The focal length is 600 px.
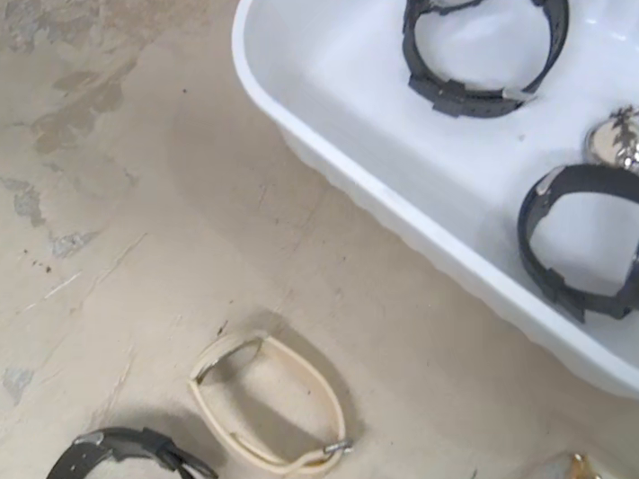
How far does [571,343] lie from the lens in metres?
0.205

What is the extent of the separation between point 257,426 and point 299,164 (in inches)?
4.87

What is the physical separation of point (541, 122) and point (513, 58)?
0.119ft

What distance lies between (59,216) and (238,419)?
14.5 centimetres

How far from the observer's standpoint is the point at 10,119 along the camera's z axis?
347mm

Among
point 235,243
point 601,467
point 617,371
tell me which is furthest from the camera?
point 235,243

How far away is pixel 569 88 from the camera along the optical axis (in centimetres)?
30.8

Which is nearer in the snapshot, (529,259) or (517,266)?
(529,259)

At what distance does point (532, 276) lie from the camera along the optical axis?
267 millimetres

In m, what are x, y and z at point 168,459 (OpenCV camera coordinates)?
(-0.064, 0.086, 0.246)

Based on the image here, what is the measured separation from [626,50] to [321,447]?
229mm

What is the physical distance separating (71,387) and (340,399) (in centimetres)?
13.1

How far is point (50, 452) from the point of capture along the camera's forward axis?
10.89 inches

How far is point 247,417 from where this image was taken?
0.273m

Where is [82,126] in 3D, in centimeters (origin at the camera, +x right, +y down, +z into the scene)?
(-13.8, -6.1, 33.9)

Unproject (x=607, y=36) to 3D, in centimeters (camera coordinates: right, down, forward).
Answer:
(13.8, -9.2, 31.3)

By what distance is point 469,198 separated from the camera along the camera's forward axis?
0.295m

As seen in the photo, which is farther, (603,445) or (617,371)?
(603,445)

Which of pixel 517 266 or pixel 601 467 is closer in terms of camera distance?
pixel 601 467

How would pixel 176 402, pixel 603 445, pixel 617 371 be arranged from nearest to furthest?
pixel 617 371
pixel 603 445
pixel 176 402

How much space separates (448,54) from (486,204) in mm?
81

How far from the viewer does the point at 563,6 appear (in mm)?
286

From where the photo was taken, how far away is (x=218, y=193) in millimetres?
314
